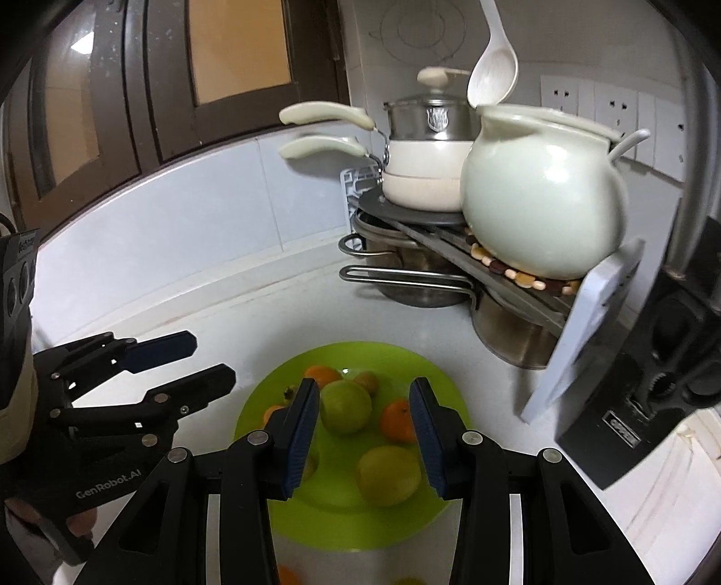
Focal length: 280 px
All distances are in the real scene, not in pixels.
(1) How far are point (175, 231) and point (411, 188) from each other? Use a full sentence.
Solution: Point (175, 231) and point (411, 188) are 36.7 cm apart.
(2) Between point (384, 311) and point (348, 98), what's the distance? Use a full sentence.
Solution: distance from point (384, 311) to point (348, 98) is roughly 40.3 cm
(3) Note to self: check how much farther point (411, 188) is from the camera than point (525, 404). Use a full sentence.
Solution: How much farther point (411, 188) is than point (525, 404) from the camera: 7.3 cm.
